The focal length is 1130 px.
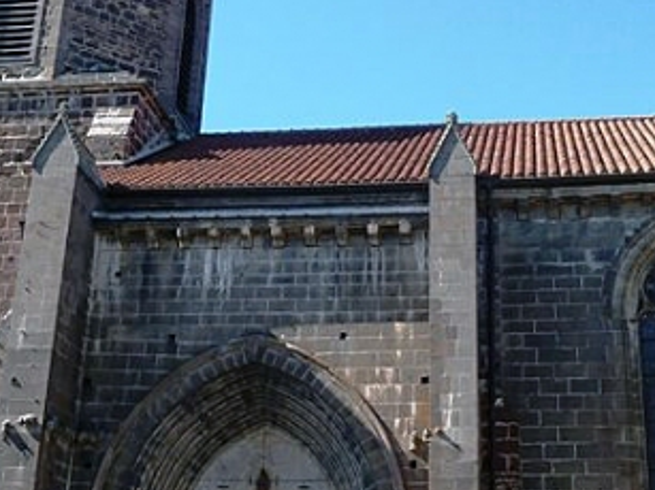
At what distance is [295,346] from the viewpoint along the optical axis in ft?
58.4

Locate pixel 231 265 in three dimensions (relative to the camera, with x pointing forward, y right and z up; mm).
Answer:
(18527, -1520, -312)

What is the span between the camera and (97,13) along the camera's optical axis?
2288 cm

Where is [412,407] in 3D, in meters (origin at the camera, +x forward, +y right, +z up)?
(17.05, 1.29, -2.43)

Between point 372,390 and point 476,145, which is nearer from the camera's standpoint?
point 372,390

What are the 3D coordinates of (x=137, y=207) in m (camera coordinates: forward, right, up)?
(19.10, -3.10, 0.63)

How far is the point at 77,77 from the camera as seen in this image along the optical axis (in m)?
21.8

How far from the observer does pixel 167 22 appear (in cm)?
2377

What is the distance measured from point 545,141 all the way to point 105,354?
8.85 meters

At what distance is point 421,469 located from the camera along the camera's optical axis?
653 inches

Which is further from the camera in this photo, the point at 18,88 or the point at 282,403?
the point at 18,88

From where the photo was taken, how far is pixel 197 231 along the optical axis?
61.4ft

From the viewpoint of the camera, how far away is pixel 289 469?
18.0 meters

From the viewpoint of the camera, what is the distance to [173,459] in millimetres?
17912

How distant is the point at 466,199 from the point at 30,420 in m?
7.10

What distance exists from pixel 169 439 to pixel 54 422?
68.1 inches

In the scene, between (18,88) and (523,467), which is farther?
(18,88)

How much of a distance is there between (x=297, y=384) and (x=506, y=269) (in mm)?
3701

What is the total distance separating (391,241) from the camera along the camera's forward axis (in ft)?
59.2

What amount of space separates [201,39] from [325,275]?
31.1 feet

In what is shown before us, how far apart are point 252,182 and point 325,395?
4000mm
